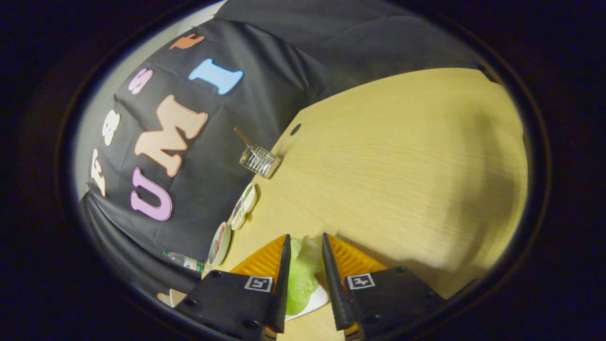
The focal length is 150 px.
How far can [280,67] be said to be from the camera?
59.1 centimetres

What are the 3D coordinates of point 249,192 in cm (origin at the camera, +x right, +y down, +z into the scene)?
(-17.5, 5.4, 45.3)

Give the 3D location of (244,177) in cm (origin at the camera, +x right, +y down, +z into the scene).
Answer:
(-30.7, 0.6, 71.8)

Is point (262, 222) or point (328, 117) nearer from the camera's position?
point (262, 222)

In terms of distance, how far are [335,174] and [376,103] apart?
162 millimetres

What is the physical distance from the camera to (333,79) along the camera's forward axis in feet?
2.266

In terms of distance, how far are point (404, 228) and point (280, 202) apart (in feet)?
0.739

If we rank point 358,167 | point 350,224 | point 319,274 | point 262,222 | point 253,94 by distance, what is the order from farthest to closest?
1. point 253,94
2. point 262,222
3. point 358,167
4. point 350,224
5. point 319,274

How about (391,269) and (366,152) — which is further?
(366,152)

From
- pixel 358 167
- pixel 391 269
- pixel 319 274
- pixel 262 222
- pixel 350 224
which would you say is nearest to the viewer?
pixel 391 269

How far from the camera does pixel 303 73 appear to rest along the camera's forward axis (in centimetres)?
64.3

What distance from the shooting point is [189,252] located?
63.2 centimetres

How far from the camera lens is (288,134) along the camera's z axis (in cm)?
58.5

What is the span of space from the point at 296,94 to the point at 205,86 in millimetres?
486

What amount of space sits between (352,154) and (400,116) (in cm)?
8.9

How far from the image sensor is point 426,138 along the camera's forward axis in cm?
11.5

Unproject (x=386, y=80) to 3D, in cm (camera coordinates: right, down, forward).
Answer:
(16.8, -23.3, 23.2)

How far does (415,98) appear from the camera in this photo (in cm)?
14.5

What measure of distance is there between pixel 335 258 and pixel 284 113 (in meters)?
0.727

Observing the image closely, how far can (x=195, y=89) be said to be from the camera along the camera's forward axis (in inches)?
19.67

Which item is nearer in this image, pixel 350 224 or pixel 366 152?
pixel 350 224

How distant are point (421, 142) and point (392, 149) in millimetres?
34

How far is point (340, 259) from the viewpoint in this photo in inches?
3.72
